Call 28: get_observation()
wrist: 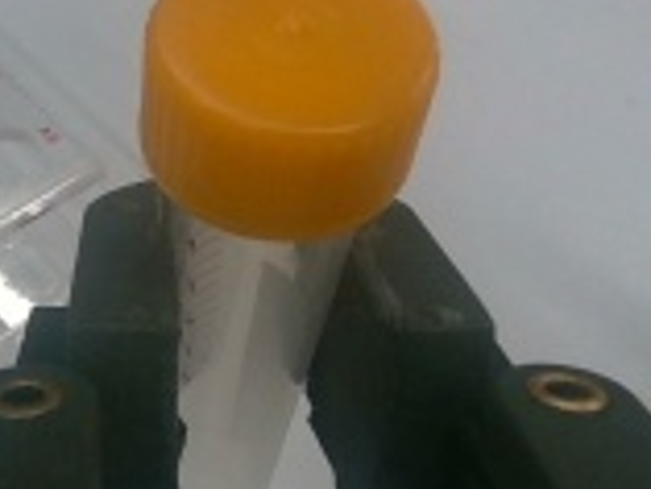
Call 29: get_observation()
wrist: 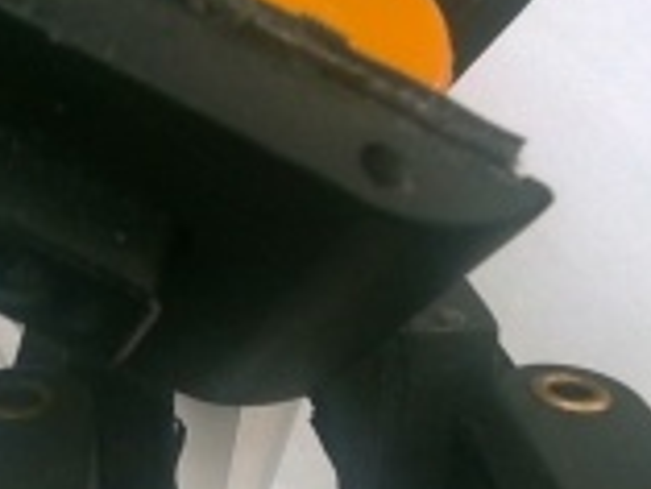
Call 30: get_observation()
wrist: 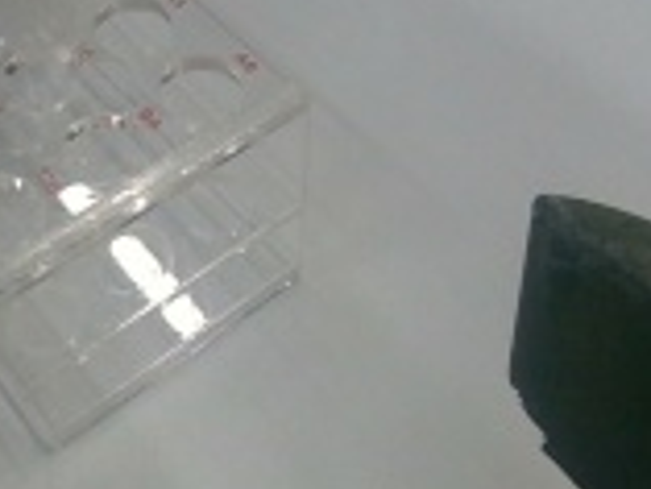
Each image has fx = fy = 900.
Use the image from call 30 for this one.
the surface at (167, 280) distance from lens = 9.3 inches
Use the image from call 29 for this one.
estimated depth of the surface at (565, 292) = 9.3 inches
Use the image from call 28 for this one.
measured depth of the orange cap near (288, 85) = 2.1 inches
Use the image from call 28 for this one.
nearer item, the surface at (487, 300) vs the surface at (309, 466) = The surface at (309, 466)
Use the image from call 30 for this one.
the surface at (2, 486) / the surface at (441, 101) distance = 6.5 inches
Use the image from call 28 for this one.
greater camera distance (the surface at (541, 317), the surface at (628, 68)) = The surface at (628, 68)
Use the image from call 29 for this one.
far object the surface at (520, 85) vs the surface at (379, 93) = The surface at (520, 85)
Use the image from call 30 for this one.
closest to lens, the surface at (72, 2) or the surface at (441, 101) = The surface at (72, 2)
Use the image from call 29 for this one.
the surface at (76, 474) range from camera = 2.5 inches
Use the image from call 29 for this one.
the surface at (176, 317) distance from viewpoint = 3.0 inches
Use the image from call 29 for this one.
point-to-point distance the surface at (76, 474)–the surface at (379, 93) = 1.4 inches
